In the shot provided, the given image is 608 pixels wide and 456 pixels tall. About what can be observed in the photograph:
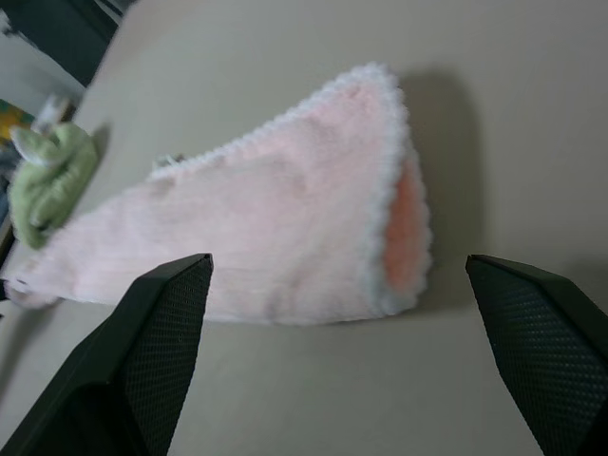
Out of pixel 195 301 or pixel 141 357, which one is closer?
pixel 141 357

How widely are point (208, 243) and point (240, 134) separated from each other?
0.276ft

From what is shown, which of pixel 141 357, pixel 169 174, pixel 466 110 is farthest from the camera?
pixel 169 174

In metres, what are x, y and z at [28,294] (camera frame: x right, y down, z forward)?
(-0.289, 0.072, 0.401)

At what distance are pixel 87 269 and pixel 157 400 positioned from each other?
30.3 cm

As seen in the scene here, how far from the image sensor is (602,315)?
0.213 feet

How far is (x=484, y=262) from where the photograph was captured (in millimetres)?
92

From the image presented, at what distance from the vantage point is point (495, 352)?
8.8 centimetres

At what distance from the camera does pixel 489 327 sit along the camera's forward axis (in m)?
0.091

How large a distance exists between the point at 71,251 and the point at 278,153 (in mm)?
259

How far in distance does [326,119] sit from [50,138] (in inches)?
17.70

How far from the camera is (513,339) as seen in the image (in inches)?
3.12

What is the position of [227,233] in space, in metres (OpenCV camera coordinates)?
(-0.039, 0.003, 0.212)

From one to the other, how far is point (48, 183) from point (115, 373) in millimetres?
536

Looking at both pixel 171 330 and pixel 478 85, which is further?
pixel 478 85

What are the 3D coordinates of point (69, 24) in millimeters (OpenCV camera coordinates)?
(-504, -453, 824)

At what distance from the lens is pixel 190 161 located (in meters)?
0.275

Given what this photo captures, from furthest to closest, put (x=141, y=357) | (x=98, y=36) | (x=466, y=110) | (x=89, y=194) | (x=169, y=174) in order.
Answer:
(x=98, y=36)
(x=89, y=194)
(x=169, y=174)
(x=466, y=110)
(x=141, y=357)

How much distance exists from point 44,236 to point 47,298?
0.145m

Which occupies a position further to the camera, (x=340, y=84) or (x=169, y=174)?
(x=169, y=174)

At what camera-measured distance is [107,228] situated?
31.7 centimetres

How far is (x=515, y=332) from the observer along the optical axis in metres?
0.078

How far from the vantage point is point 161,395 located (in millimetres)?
68
